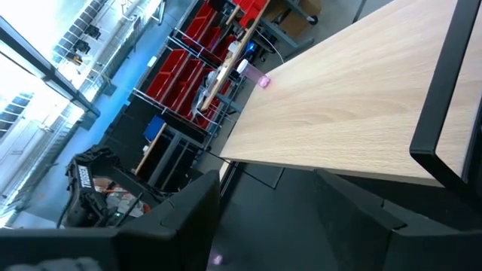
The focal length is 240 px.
Q: Gripper-to-small pink bottle @ column 246, row 70 alignment offset, please.
A: 0.1 inches to the left, 0.5 inches up
Q: How far ahead of the fingertips, along the approach axis, is the small pink bottle @ column 246, row 70?
A: around 14.5 inches
